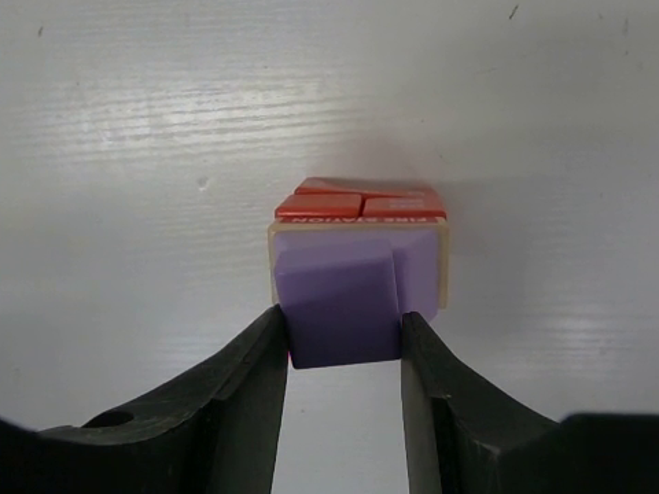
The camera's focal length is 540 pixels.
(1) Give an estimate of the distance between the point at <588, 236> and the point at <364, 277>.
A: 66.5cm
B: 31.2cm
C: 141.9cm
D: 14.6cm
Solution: D
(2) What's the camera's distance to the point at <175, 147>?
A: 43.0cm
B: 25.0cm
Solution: B
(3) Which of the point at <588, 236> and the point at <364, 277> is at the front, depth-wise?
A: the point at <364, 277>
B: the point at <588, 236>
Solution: A
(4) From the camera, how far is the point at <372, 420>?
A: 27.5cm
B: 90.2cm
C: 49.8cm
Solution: A
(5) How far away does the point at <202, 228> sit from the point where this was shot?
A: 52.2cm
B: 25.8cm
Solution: B
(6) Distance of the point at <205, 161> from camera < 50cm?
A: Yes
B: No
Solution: A
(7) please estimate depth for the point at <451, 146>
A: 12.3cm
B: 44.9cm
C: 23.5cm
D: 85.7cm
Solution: C
